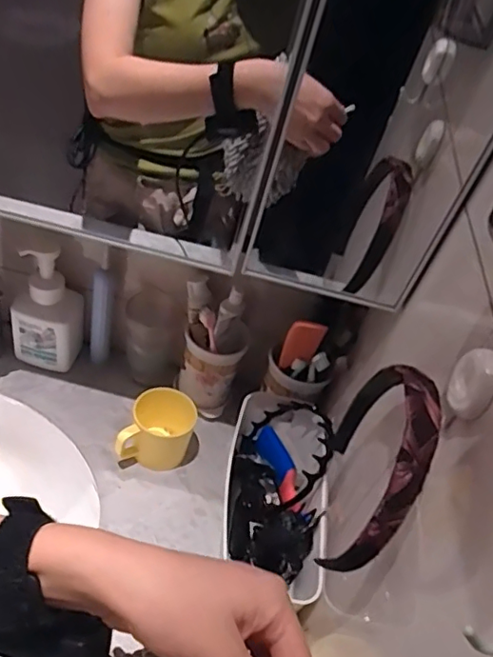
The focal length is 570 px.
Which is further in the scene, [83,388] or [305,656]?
[83,388]

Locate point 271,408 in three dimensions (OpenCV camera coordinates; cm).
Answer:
(2.7, 10.8, 73.0)

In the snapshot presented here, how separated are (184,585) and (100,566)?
4.0cm

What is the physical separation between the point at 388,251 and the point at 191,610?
47.6cm

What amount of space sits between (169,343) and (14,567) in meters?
0.52

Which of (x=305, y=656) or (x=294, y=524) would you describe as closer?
(x=305, y=656)

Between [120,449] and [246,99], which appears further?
[246,99]

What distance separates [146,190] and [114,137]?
0.10 m

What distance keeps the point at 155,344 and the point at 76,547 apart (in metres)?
0.51

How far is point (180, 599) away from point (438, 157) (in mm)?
524

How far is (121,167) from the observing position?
3.408ft

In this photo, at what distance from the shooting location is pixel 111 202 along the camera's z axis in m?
1.09

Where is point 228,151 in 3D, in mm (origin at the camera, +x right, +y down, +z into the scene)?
(-36, -258, 907)

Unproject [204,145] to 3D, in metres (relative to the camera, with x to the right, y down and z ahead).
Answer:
(-0.081, -0.298, 1.003)

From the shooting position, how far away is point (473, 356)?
372 millimetres

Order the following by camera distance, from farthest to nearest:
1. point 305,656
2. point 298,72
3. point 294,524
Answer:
point 294,524, point 298,72, point 305,656

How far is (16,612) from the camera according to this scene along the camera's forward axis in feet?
0.80

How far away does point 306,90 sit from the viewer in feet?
2.46

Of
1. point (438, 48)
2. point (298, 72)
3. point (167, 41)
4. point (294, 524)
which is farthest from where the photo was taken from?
point (167, 41)

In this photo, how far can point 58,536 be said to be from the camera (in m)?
0.25

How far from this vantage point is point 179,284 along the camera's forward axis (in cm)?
79.3

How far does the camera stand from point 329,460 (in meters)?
0.63

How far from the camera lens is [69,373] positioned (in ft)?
2.54
